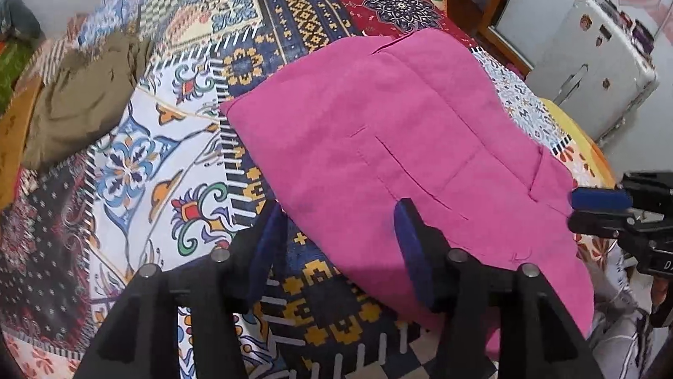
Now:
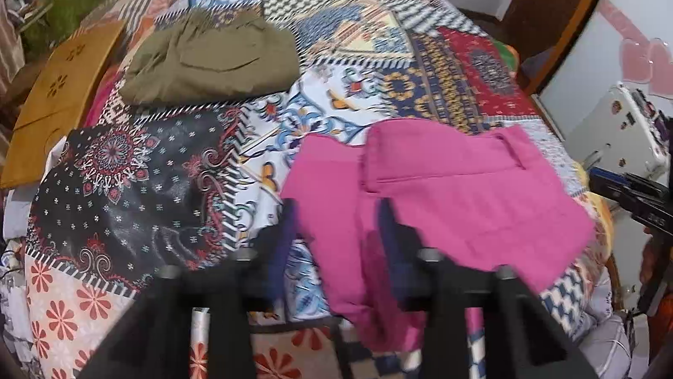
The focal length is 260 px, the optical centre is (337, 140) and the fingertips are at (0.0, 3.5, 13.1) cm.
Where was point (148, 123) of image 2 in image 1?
[28, 194]
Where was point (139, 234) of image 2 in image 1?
[44, 299]
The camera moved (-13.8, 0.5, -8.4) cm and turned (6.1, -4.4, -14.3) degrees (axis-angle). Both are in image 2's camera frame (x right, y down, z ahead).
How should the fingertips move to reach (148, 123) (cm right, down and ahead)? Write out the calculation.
Match in image 1: (28, 194)
Lens distortion: too large to triangulate
Depth ≈ 22.2 cm
Right of the camera ≈ -20.3 cm
Down from the camera ≈ -1.8 cm
From the fingertips = (right, down, depth) - fingertips = (-20.3, -1.8, 22.2) - (0.0, 3.5, 13.1) = (-20.3, -5.3, 9.1) cm
If I closed now, would that point be between the fingertips? no
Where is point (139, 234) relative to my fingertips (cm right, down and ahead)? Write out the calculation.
Match in image 1: (44, 299)
Lens distortion: too large to triangulate
Depth ≈ 17.0 cm
Right of the camera ≈ -17.7 cm
Down from the camera ≈ 8.4 cm
From the fingertips = (right, down, depth) - fingertips = (-17.7, 8.4, 17.0) - (0.0, 3.5, 13.1) = (-17.7, 4.9, 3.9) cm
If I closed now, would that point be between the fingertips? no
